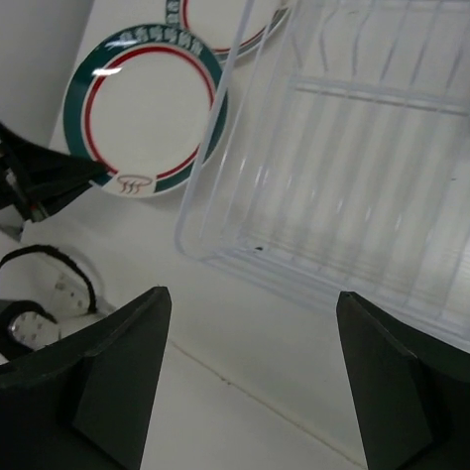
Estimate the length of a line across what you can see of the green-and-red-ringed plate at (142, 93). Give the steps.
Actual size ≈ 20.3 cm
Edges: (112, 192), (161, 25)
Size in pixels = √((161 − 112)² + (192 − 25)²) = 174 px
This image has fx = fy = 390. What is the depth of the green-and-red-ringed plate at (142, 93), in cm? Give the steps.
Depth = focal length × actual size / size in pixels = 390 × 20.3 / 174 = 45.5 cm
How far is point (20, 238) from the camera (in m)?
0.687
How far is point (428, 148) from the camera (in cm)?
38.1
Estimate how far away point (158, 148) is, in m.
0.455
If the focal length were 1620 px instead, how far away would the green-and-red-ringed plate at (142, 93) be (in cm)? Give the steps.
Depth = focal length × actual size / size in pixels = 1620 × 20.3 / 174 = 189.0 cm
